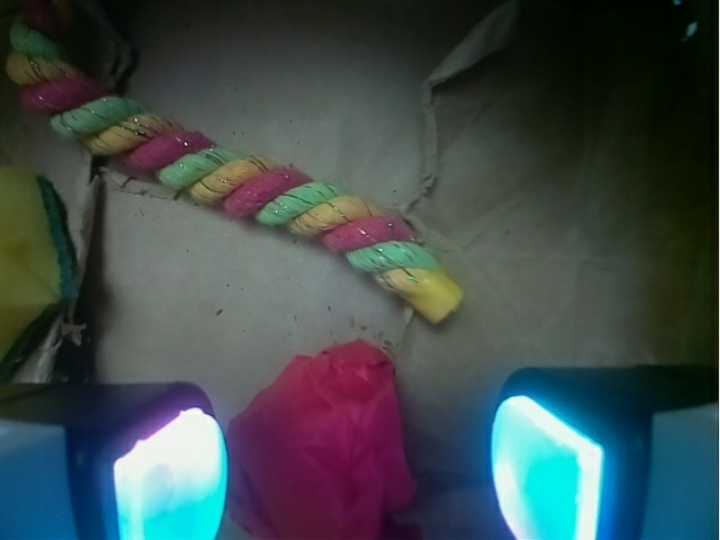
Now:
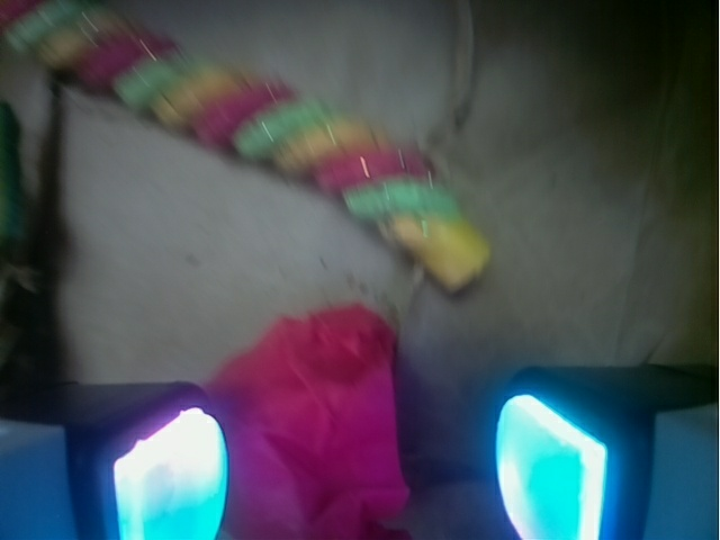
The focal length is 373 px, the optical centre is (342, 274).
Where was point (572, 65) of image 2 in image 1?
[512, 146]
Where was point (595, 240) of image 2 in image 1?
[544, 276]
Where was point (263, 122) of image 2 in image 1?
[280, 195]
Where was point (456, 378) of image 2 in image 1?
[444, 397]
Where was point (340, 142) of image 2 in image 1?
[341, 210]
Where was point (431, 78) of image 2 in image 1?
[406, 160]
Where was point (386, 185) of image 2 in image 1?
[378, 242]
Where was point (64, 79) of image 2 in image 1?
[102, 162]
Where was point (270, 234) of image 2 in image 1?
[284, 286]
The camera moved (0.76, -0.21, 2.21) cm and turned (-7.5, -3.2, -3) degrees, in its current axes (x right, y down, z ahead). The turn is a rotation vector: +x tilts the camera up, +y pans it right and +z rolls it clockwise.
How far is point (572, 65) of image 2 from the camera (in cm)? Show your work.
Same point in image 1: (512, 146)
Lens distortion: too large to triangulate
Depth ≈ 8.3 cm
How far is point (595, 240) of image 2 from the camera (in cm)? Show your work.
Same point in image 1: (544, 276)
Lens distortion: too large to triangulate
Depth ≈ 9.1 cm
